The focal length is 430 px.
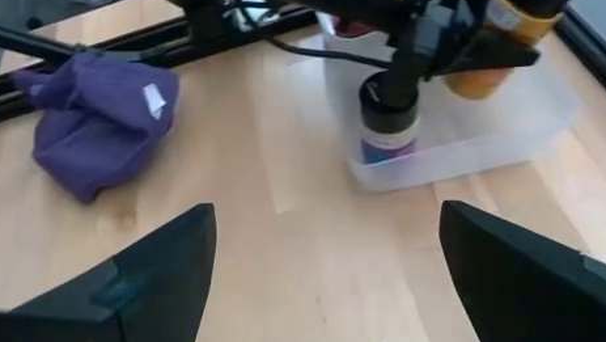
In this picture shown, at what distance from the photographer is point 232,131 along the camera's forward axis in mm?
481

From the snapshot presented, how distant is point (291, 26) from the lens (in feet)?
1.816

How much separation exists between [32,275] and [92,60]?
9.50 inches

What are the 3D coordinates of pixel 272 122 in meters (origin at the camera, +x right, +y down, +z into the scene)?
(-0.035, -0.056, 0.477)

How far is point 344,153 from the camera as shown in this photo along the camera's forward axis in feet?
1.434

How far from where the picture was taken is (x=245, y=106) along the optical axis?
49.8cm

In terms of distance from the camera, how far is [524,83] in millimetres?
444

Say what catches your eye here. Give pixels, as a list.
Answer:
- clear bin (481, 133)

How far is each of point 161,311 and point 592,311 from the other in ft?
0.221

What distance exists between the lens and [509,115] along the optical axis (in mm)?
425

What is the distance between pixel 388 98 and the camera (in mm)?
306

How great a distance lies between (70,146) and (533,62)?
444 millimetres

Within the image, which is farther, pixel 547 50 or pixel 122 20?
pixel 122 20

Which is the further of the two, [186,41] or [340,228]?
[186,41]

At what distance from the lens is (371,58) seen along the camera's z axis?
1.329 feet

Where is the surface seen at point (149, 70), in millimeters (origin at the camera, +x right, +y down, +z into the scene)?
(-177, -116, 473)

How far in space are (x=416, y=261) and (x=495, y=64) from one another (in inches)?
6.73

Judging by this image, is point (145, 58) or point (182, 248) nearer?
point (182, 248)
